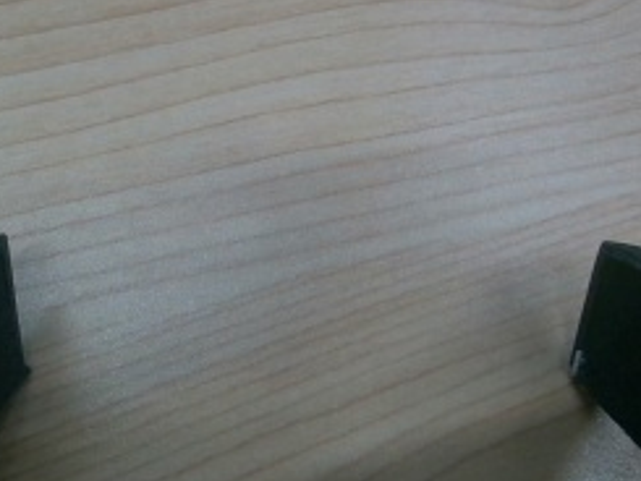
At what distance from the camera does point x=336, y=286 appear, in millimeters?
106 mm
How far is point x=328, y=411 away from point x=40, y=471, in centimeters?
4.8 cm
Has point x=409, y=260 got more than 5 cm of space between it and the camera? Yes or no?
yes
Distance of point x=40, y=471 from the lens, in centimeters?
8.5 cm
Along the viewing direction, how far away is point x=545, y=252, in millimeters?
114 mm
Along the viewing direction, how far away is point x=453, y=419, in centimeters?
9.8 cm
